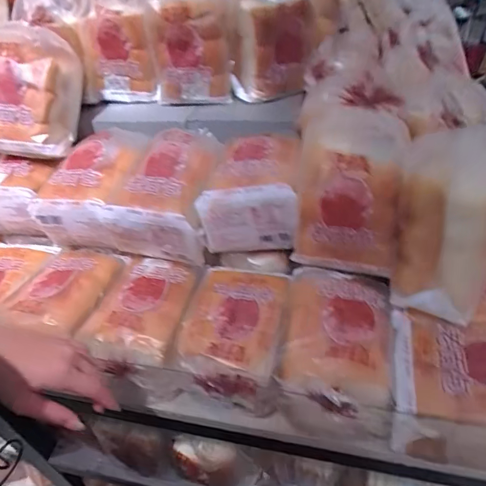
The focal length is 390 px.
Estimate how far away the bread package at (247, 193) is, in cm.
62.2
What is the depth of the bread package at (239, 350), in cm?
56.5
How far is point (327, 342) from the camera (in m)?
0.471
